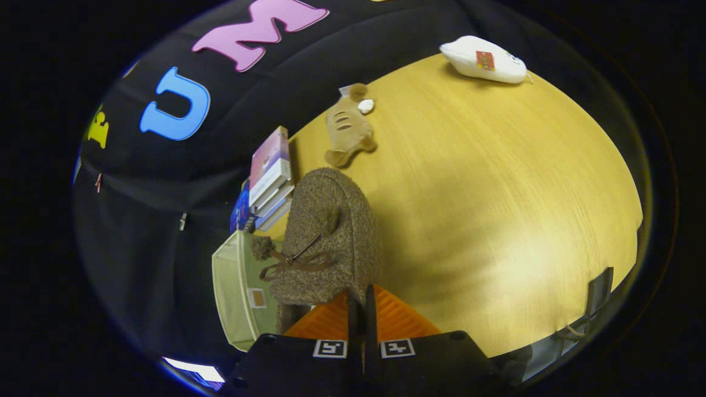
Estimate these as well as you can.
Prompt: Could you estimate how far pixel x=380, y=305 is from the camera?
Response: 10 centimetres.

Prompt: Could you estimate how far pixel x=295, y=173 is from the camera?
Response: 61 centimetres.

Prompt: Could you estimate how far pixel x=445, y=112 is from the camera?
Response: 32 centimetres.

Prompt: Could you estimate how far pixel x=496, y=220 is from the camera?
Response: 22 centimetres.

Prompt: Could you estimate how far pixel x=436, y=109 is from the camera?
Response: 34 centimetres.

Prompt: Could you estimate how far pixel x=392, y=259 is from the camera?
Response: 30 centimetres.

